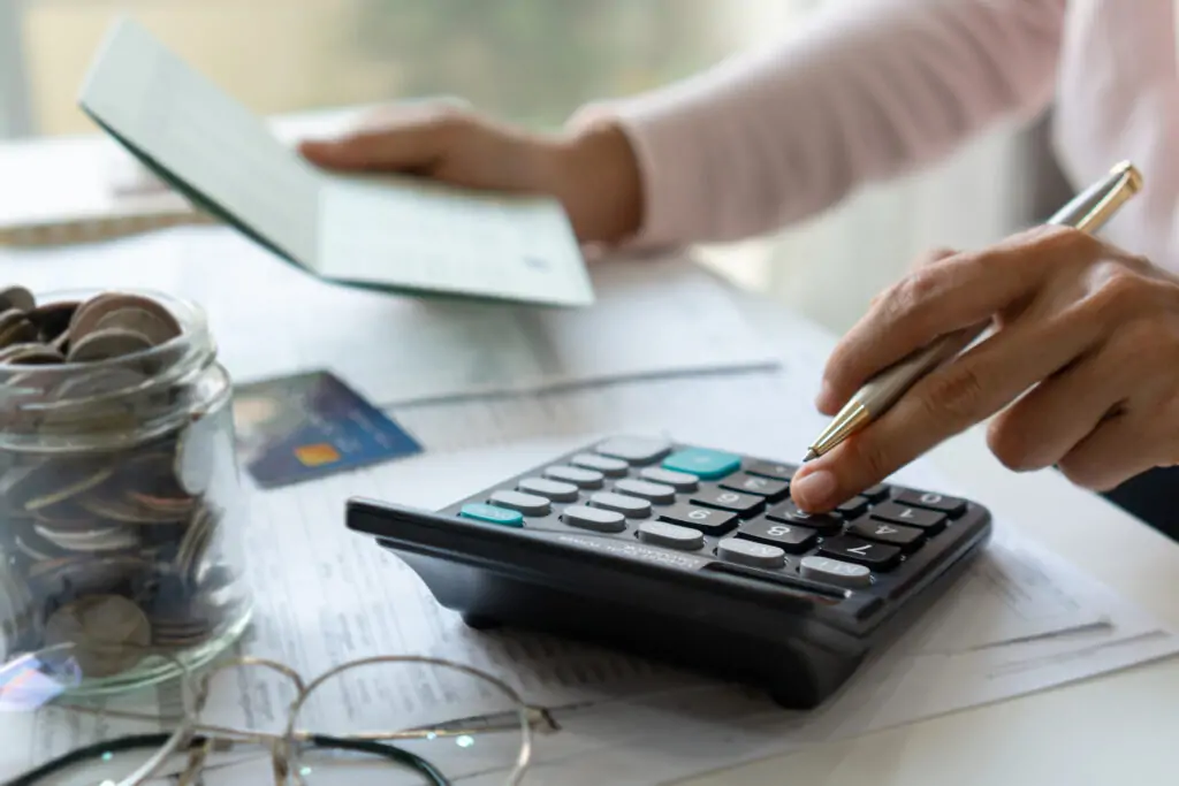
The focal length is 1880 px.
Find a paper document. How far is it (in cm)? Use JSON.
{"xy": [320, 199], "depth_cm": 72.5}
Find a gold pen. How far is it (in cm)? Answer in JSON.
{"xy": [959, 341], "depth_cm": 52.1}
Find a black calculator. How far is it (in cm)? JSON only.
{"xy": [686, 562], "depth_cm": 45.4}
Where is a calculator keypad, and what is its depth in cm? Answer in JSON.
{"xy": [723, 511], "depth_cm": 48.9}
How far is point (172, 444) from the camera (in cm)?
47.2
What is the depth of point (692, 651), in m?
0.458
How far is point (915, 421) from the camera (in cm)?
49.8
